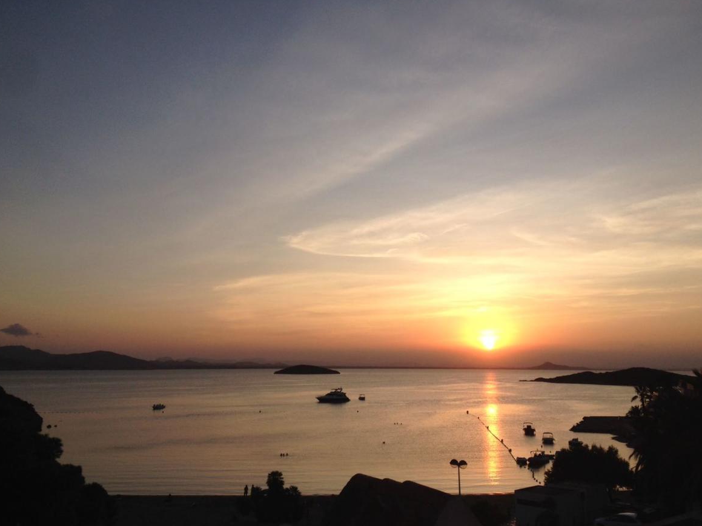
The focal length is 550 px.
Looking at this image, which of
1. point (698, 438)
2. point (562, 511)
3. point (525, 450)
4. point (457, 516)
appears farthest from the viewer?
point (525, 450)

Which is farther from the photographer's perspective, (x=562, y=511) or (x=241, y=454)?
(x=241, y=454)

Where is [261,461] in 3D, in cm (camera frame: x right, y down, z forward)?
(-1093, 2428, 6662)

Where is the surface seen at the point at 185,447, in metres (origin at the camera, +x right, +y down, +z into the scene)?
(-23.68, 26.41, 78.03)

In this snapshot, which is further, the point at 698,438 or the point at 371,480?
the point at 698,438

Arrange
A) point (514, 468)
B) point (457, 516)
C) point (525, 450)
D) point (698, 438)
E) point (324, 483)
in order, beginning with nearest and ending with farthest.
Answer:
1. point (457, 516)
2. point (698, 438)
3. point (324, 483)
4. point (514, 468)
5. point (525, 450)

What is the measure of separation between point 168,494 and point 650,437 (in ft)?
133

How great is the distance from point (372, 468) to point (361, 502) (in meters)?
51.0

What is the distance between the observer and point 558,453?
40808 millimetres

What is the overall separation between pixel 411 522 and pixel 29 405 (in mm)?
27215

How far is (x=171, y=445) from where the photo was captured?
79613mm

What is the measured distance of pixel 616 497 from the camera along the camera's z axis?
34.1 m

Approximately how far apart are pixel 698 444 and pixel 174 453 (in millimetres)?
68726

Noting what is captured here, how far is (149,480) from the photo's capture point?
55.7 metres

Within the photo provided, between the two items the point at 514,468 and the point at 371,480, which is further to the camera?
the point at 514,468

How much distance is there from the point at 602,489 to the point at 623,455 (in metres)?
46.6

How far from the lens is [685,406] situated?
19.9 m

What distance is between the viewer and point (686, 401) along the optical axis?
2003 cm

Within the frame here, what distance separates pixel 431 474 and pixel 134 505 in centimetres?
2947

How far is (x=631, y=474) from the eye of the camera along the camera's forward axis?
119 ft

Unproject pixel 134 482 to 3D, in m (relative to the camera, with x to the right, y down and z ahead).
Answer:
(-21.61, 22.01, 54.67)

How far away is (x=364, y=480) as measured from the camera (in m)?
13.6

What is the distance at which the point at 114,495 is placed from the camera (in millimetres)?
45885
